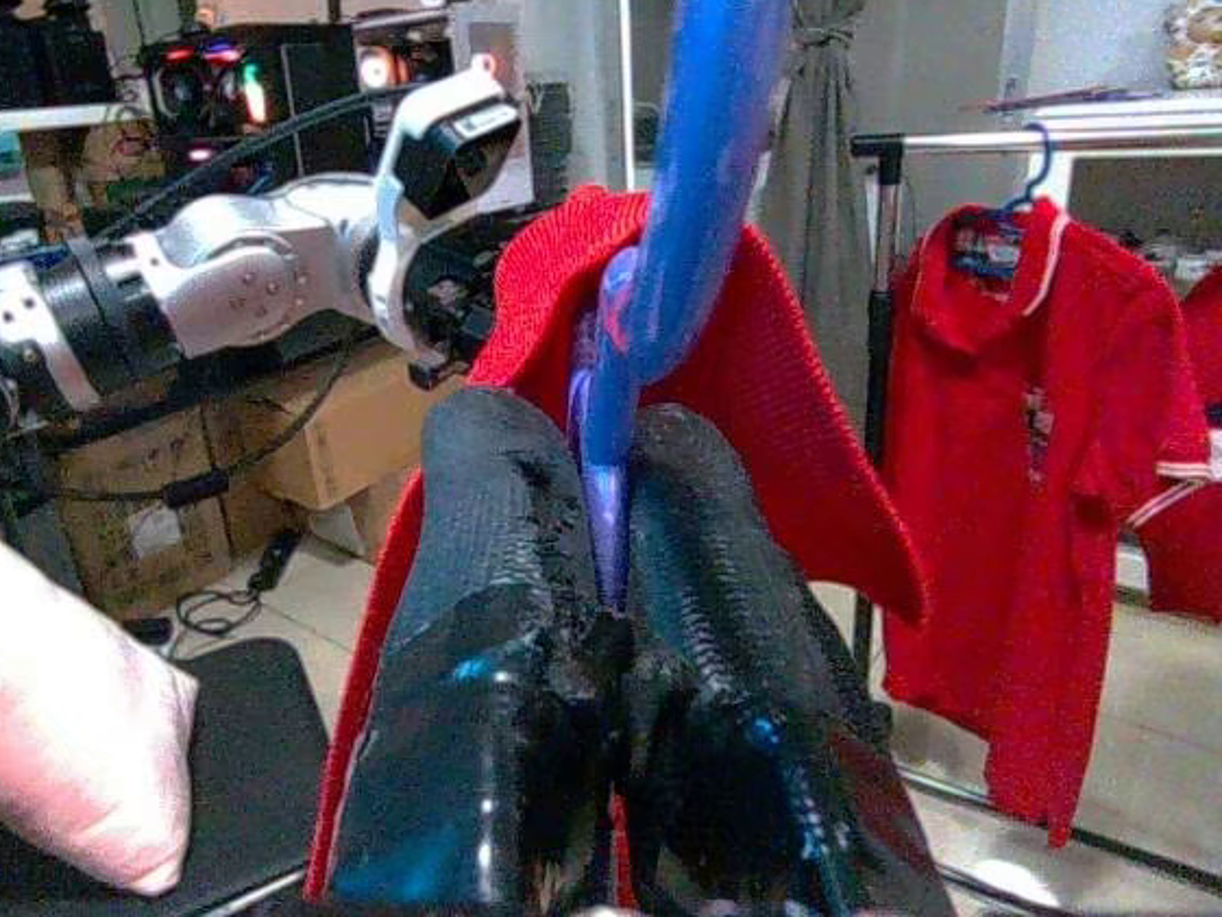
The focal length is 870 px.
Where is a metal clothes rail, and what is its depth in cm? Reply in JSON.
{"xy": [1088, 131], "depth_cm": 82.8}
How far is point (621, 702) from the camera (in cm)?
6.3
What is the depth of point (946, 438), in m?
0.981
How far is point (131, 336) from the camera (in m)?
0.368
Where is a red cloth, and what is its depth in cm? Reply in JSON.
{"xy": [1044, 406], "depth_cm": 84.6}
